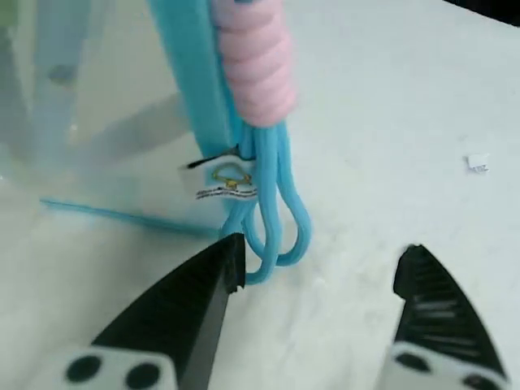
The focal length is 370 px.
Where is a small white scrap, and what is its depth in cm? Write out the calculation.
Location: (478, 162)
Edges: (465, 163), (487, 163)
Size in the image = 487 - 465 = 22 px
Real size ≈ 1.4 cm
Distance from the camera = focal length * real size / size in the image = 370 * 1.4 / 22 = 23.5 cm
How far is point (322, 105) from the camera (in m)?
0.25
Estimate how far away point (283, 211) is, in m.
0.21
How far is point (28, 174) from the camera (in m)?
0.22
